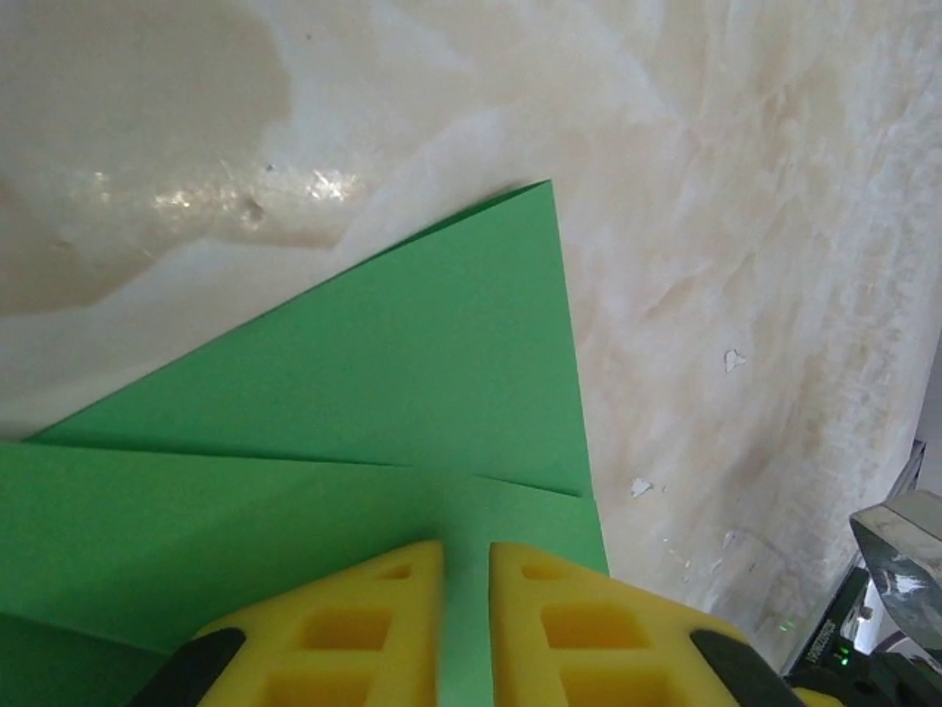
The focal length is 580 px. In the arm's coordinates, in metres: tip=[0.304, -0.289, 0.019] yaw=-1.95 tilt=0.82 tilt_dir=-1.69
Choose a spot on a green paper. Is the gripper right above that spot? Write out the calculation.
Green paper: at (430, 360)
Going straight down, the gripper lands at: (453, 562)
Offset right in the image ≈ -0.004 m
Offset up in the image ≈ 0.035 m
Image right, in the arm's axes = (cos(yaw), sin(yaw)) = (cos(-1.95), sin(-1.95)) = (-0.370, -0.929)
Image up, in the arm's axes = (-sin(yaw), cos(yaw)) = (0.929, -0.370)
Move = offset right × image right + offset up × image up = -0.004 × (-0.370, -0.929) + 0.035 × (0.929, -0.370) = (0.034, -0.009) m
New position = tip + move = (0.304, -0.289) + (0.034, -0.009) = (0.338, -0.298) m
Length of the move = √(0.034² + (-0.009)²) = 0.035 m
Lined up (within 0.02 m)? 0.035 ≥ 0.02, so no
